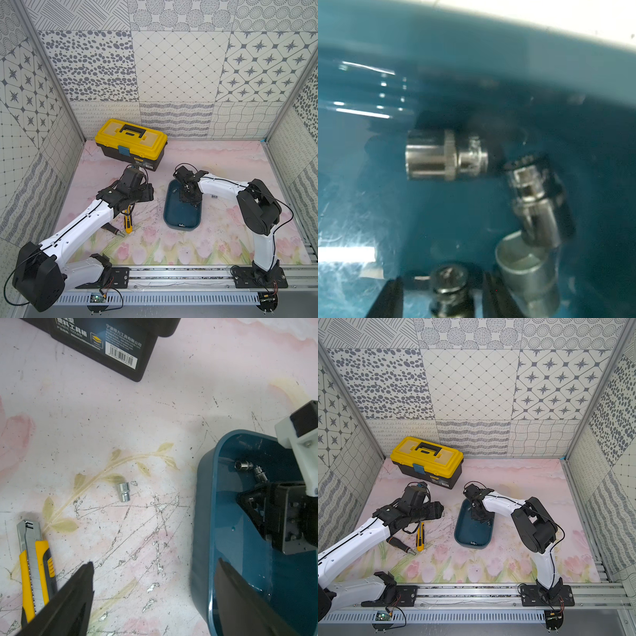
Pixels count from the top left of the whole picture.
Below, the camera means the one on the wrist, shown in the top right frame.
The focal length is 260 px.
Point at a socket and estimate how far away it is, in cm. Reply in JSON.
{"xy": [452, 315], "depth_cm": 9.3}
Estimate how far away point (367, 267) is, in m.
0.102
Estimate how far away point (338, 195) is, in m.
0.096
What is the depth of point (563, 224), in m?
0.084
